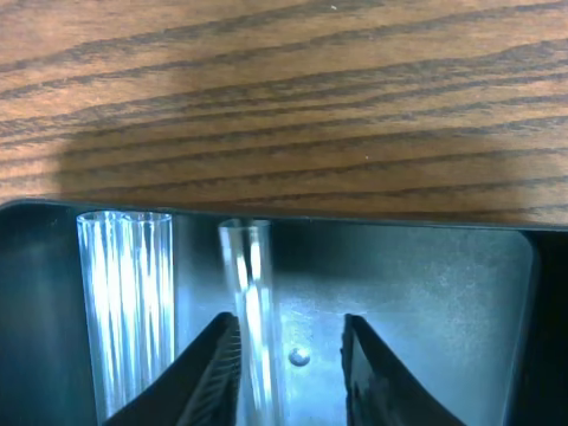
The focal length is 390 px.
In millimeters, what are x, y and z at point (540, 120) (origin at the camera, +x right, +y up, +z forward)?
(87, 31, 129)

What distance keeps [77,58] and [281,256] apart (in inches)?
4.10

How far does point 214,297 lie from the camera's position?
14.9cm

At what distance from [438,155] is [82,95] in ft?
0.43

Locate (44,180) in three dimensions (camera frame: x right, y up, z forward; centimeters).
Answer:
(-9.3, 1.3, 15.2)

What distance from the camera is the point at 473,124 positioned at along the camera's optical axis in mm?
131

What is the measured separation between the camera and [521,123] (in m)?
0.13

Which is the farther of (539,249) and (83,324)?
(83,324)

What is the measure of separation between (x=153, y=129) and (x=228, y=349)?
8.8cm

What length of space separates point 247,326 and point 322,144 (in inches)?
2.92

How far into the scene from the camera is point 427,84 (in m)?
0.13

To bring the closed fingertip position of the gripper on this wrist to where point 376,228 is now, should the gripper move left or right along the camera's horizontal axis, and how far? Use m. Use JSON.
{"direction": "right", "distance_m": 0.032}

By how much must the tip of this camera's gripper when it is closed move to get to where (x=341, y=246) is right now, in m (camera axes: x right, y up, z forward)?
(0.019, 0.018, 0.045)

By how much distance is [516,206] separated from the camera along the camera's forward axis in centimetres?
13.4

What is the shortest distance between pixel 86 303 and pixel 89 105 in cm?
7.7

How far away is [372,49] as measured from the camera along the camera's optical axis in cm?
13.1

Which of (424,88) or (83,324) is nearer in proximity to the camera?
(424,88)

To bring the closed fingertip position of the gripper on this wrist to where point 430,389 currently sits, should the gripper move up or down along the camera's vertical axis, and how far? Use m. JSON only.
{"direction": "down", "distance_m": 0.040}

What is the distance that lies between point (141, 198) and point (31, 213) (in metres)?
0.04

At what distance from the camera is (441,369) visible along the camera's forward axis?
0.15 metres

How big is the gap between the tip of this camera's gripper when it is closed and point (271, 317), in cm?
5.3

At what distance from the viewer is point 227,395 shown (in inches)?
3.69

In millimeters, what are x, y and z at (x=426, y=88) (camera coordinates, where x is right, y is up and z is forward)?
(49, 42, 131)

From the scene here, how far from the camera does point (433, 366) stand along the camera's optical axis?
0.483 feet
